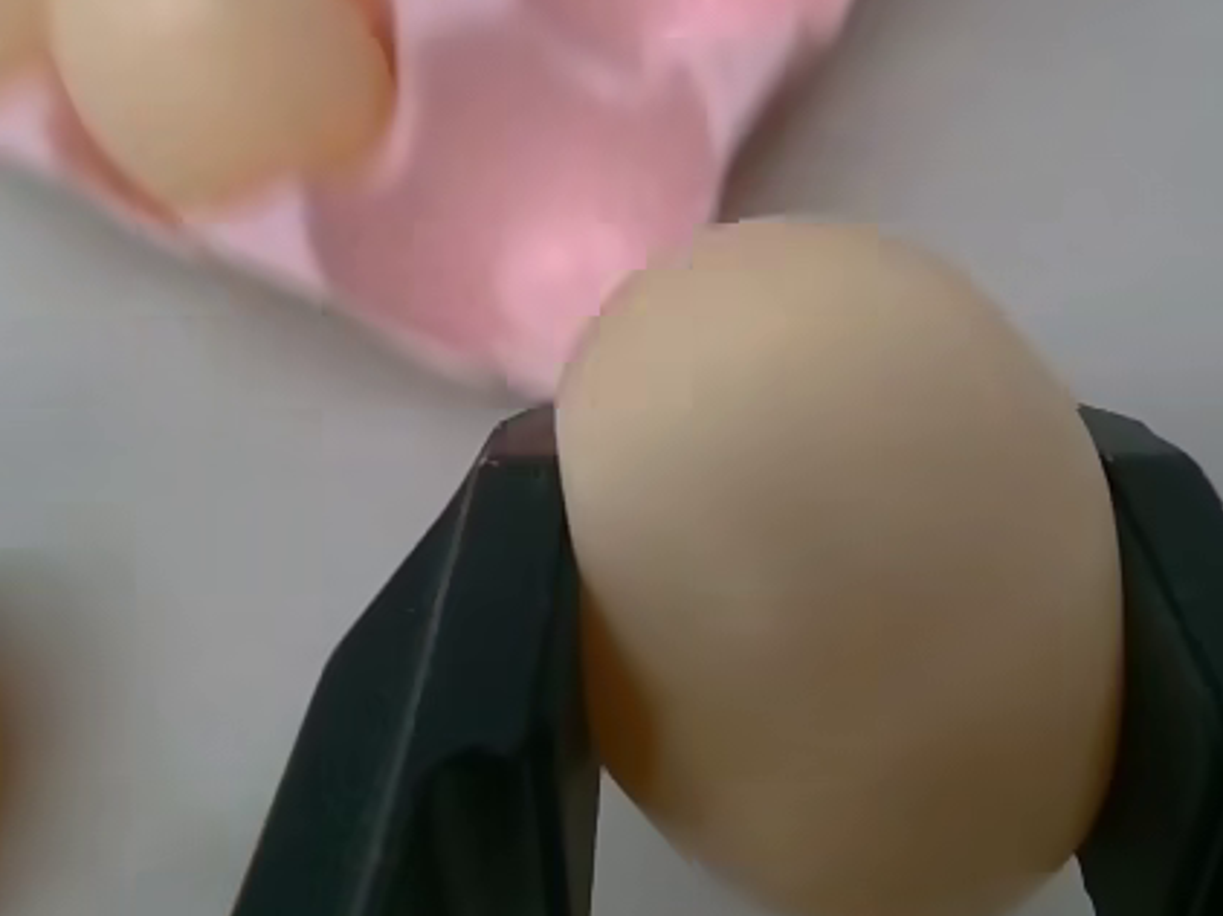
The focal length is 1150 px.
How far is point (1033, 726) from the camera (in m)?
0.069
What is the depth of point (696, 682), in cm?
6.9
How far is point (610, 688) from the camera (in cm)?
7.3
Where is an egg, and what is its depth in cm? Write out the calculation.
Pixel: (839, 500)
Edge pixels: (583, 611), (1115, 548)
Span in pixels = √((1115 - 583)² + (611 - 548)²) = 536 px
Real span ≈ 3.4 cm
Depth = focal length · real span / span in pixels = 1150 · 3.4 / 536 = 7.3 cm
